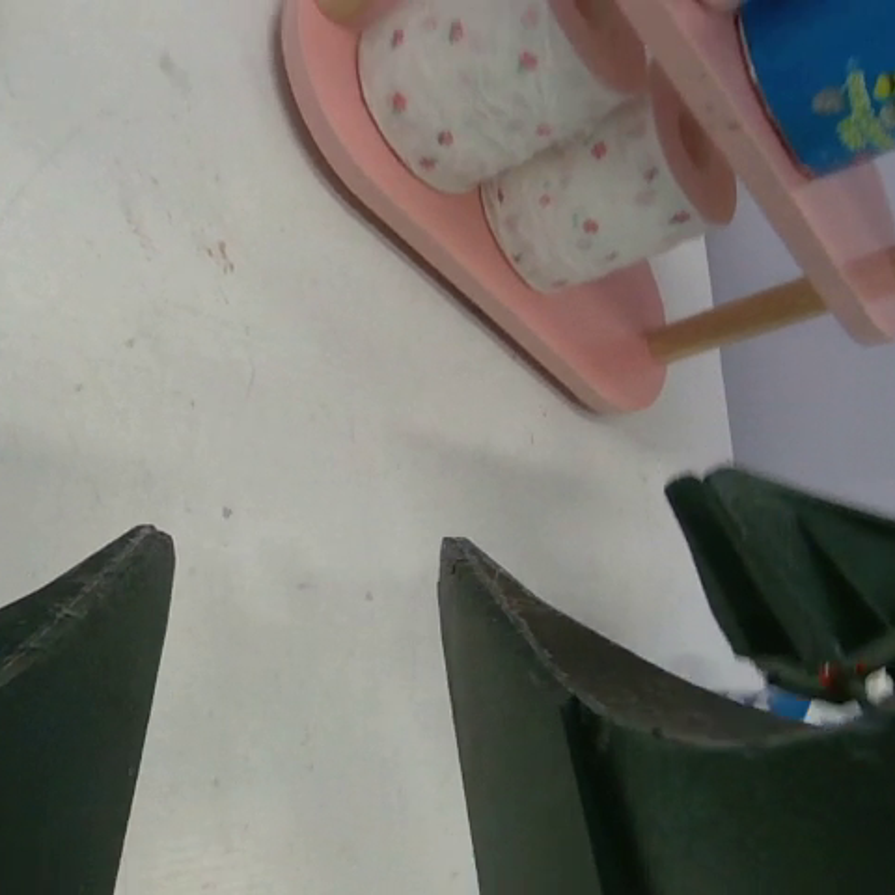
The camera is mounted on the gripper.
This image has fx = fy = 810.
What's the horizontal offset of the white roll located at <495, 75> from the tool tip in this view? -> right by 8.4 centimetres
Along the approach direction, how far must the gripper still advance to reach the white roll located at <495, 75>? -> 32.1 centimetres
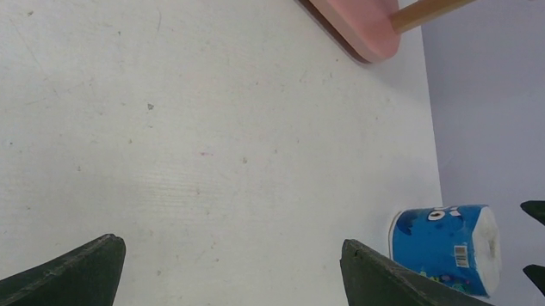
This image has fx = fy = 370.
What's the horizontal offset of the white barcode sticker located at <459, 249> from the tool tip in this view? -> right by 25.0 centimetres
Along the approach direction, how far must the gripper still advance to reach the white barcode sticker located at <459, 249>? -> 14.6 centimetres
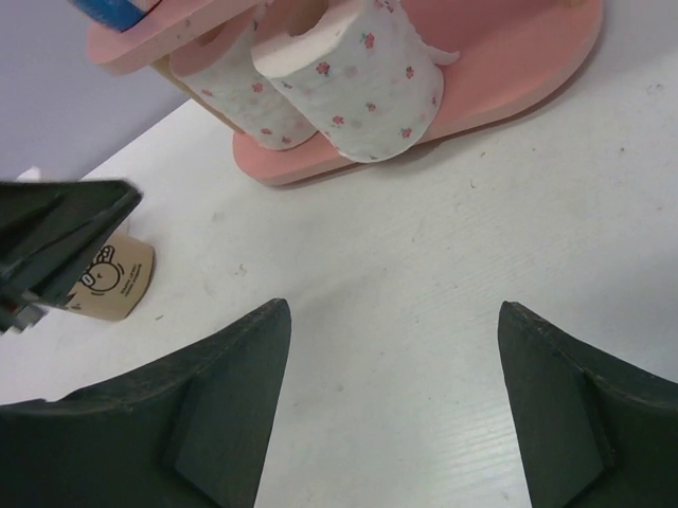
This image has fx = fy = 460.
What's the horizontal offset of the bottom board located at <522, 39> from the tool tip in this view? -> right by 10.0 centimetres
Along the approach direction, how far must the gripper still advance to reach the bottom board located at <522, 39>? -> 28.5 centimetres
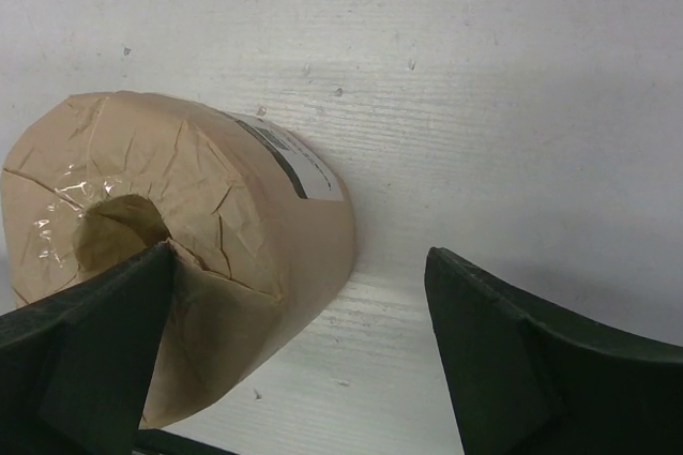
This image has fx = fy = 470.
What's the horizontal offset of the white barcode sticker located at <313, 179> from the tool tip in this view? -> right by 0.5 centimetres
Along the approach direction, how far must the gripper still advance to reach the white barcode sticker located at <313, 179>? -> 4.2 centimetres
